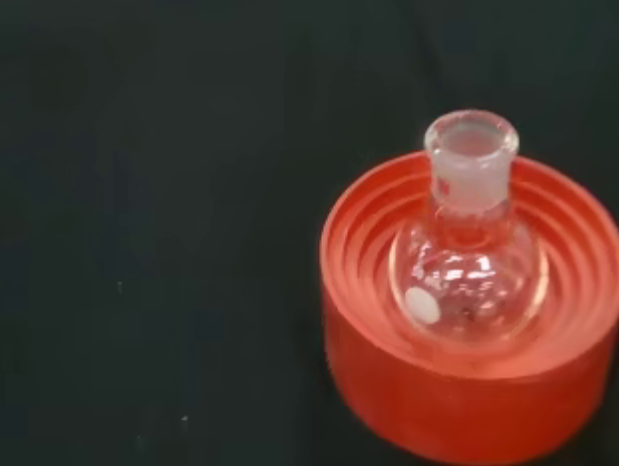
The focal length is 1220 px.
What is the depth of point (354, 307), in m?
0.385
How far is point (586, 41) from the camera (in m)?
0.529
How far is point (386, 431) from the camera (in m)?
0.399
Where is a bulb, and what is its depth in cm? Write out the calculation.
Position in the image: (468, 263)
Endpoints: (442, 118), (479, 343)
Apparent size = sqrt((479 - 442)^2 + (343 - 118)^2) = 228 px
True size ≈ 7.1 cm
Depth = focal length * true size / apparent size = 1220 * 7.1 / 228 = 38.0 cm
